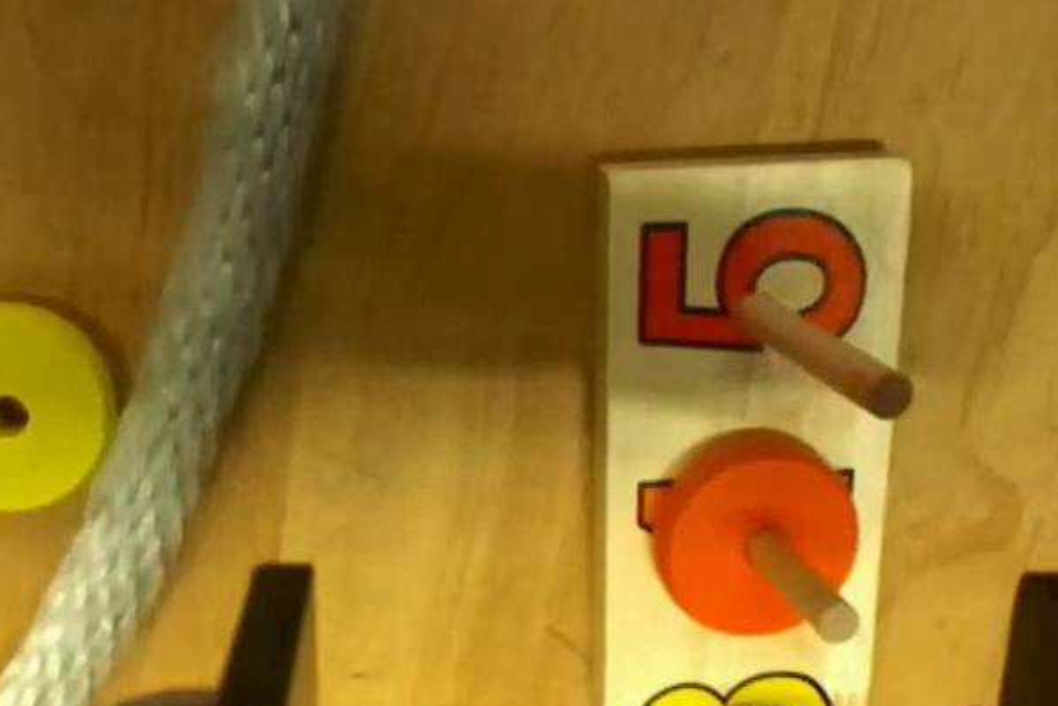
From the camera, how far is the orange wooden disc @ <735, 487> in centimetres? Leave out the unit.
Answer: 23.1
